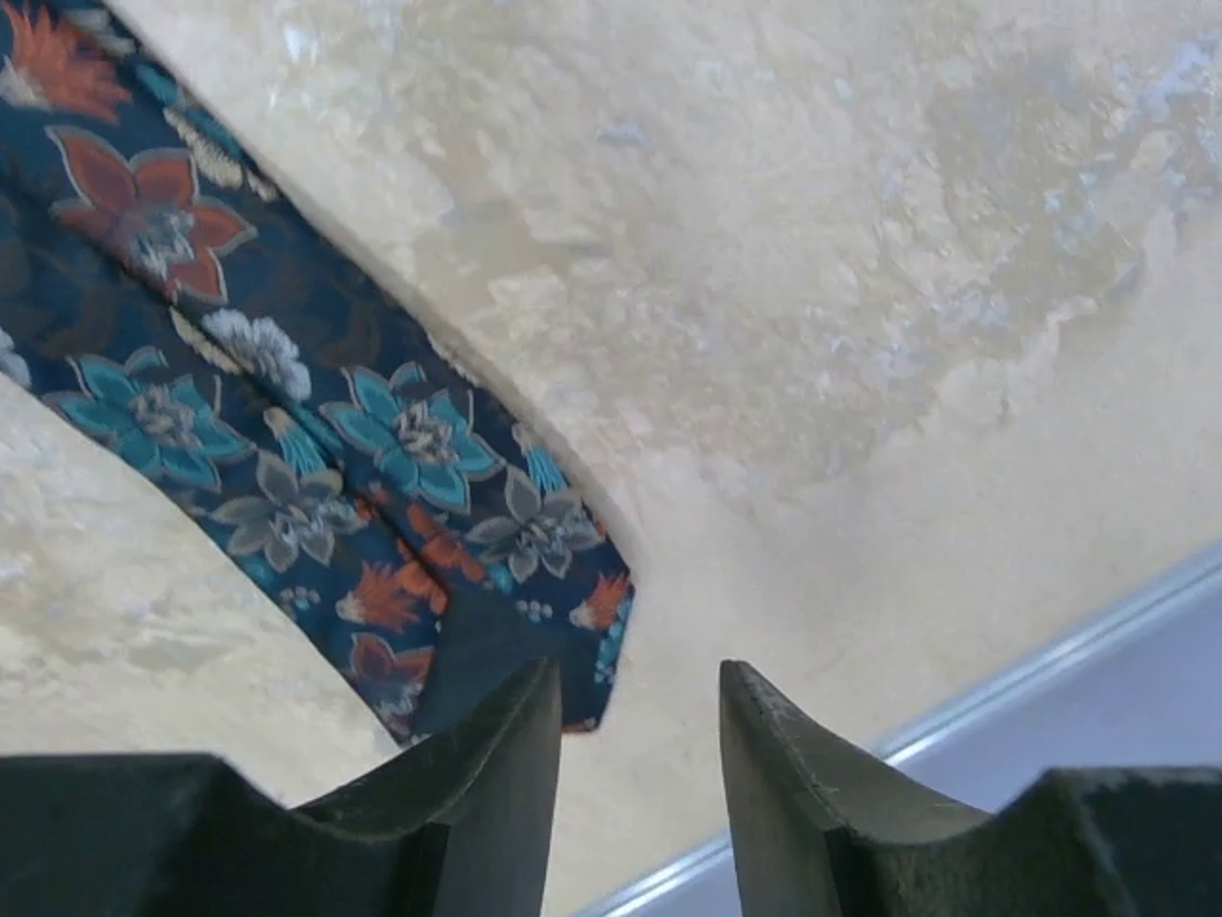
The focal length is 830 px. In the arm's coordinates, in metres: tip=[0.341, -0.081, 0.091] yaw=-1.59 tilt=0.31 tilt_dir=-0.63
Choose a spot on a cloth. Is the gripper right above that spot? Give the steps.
Cloth: pixel (48, 195)
Spot straight below the gripper: (579, 456)
Gap right in the image ≈ -0.103 m
Gap up in the image ≈ 0.072 m
Image right, in the arm's axes = (cos(yaw), sin(yaw)) = (cos(-1.59), sin(-1.59)) = (-0.019, -1.000)
Image up, in the arm's axes = (-sin(yaw), cos(yaw)) = (1.000, -0.019)
Move = gap right * image right + gap up * image up = -0.103 * (-0.019, -1.000) + 0.072 * (1.000, -0.019) = (0.074, 0.102) m
Target = tip + move = (0.341, -0.081) + (0.074, 0.102) = (0.415, 0.021) m
Length of the move = sqrt(0.074^2 + 0.102^2) = 0.126 m
Lined up (within 0.02 m)? 0.126 >= 0.02, so no
